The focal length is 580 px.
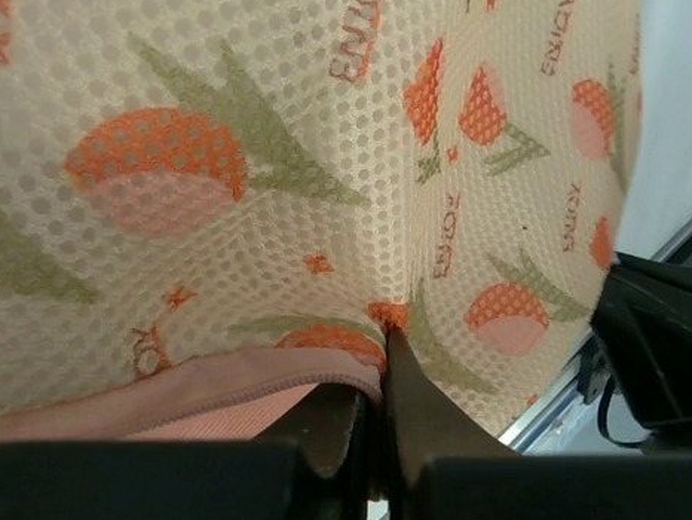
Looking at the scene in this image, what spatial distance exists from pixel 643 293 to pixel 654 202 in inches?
8.02

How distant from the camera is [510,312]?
0.169 meters

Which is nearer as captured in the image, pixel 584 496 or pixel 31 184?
pixel 584 496

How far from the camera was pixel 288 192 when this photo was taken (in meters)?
0.109

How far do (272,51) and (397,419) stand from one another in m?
0.063

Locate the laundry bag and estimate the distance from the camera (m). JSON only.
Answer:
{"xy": [269, 103], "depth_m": 0.101}

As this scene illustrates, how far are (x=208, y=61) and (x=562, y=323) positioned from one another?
0.444 ft

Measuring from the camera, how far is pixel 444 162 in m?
0.148

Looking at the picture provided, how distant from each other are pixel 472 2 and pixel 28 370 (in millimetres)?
118

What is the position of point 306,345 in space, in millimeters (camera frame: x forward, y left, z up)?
(113, 7, -17)

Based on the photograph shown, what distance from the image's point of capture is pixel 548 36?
159 mm

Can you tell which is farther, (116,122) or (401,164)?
(401,164)

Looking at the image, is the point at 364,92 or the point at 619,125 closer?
the point at 364,92

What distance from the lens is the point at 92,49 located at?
88 mm

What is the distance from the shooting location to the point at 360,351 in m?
0.114

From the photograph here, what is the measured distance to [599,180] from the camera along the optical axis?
18.7 centimetres

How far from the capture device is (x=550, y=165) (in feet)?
0.566

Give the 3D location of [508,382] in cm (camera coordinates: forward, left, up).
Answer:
(16.9, -4.8, -3.6)
